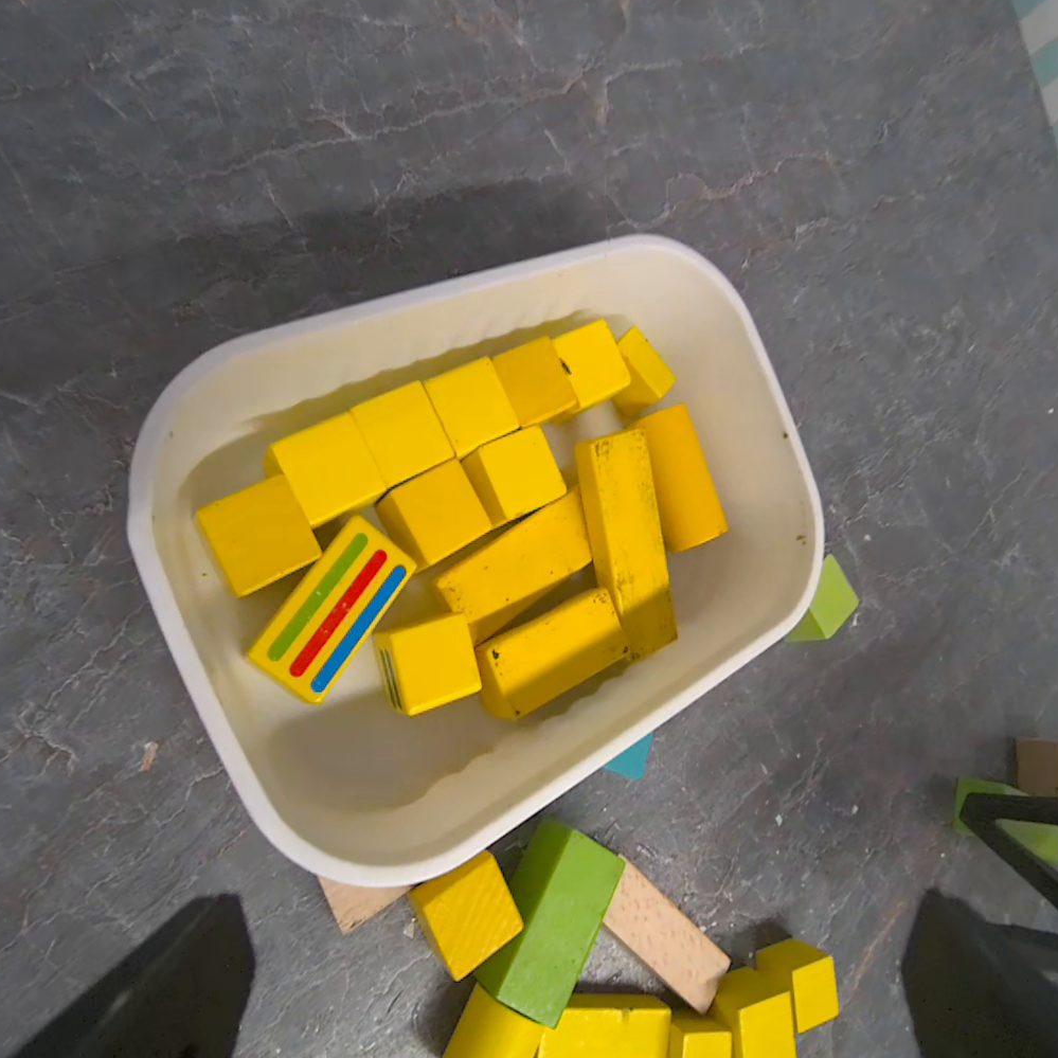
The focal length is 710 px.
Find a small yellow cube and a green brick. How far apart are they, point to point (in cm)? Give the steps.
Small yellow cube: at (255, 524), depth ≈ 23.4 cm
Green brick: at (566, 878), depth ≈ 26.9 cm
Difference across the image ≈ 16.1 cm
Depth difference = 26.9 − 23.4 = 3.5 cm
Straight-line distance = √(difference across the image² + depth difference²) = √(16.1² + 3.5²) = 16.5 cm
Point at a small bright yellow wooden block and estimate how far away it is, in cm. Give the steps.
Pixel: (325, 463)
Edges: (304, 430), (343, 512)
Size in pixels = √((343 − 304)² + (512 − 430)²) = 91 px
Real size ≈ 3.0 cm
Depth = focal length × real size / size in pixels = 710 × 3.0 / 91 = 23.4 cm
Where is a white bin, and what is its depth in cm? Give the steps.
Pixel: (382, 793)
Edges: (179, 668), (793, 428)
Size in pixels = √((793 − 179)² + (668 − 428)²) = 659 px
Real size ≈ 24.3 cm
Depth = focal length × real size / size in pixels = 710 × 24.3 / 659 = 26.2 cm
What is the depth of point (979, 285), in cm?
50.1
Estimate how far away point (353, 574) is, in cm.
24.6
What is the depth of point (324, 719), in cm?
26.2
